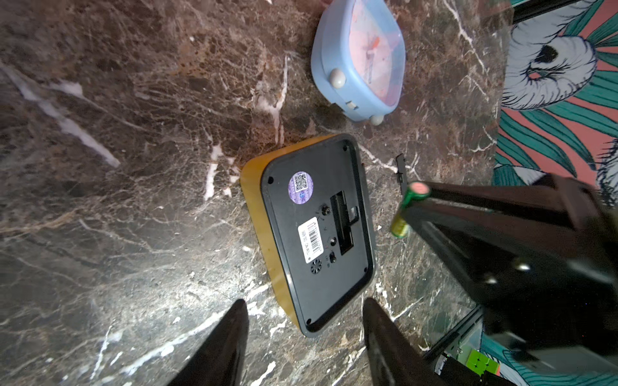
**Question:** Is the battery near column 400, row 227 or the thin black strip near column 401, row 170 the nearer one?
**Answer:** The battery.

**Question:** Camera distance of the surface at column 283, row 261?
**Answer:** 155 millimeters.

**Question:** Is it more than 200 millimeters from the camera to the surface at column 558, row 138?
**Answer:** Yep.

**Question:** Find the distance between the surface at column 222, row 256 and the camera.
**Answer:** 172 millimeters.

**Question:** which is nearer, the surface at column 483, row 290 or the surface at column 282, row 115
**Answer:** The surface at column 483, row 290.

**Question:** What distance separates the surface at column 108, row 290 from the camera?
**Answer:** 133 millimeters.

